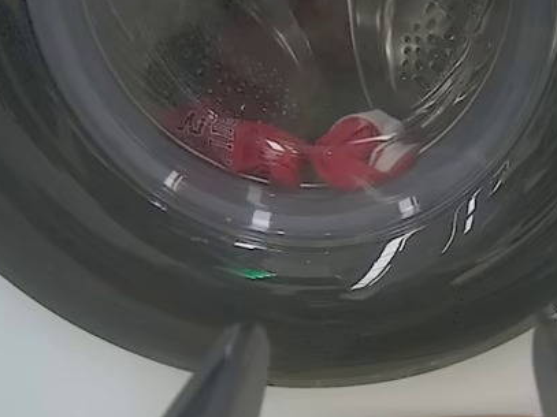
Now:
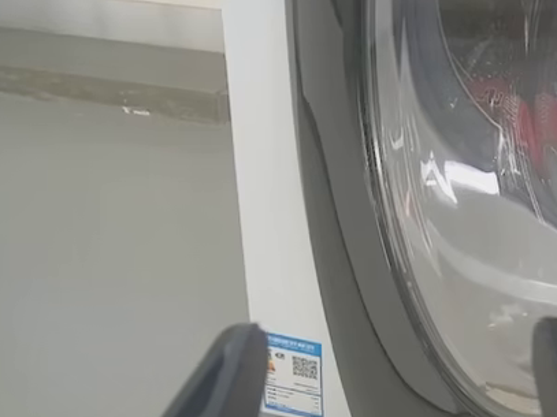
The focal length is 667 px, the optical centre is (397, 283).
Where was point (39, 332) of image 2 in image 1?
out of view
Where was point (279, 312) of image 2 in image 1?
out of view
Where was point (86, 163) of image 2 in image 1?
out of view
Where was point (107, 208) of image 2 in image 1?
out of view
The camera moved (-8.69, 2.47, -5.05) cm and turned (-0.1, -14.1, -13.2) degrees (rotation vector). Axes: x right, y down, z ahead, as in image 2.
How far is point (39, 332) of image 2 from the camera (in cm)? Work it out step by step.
Same point in image 1: out of view, so can't triangulate
Depth by eye ~ 84.9 cm
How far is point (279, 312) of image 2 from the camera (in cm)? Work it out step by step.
Same point in image 1: out of view, so can't triangulate
Depth by eye ~ 62.9 cm
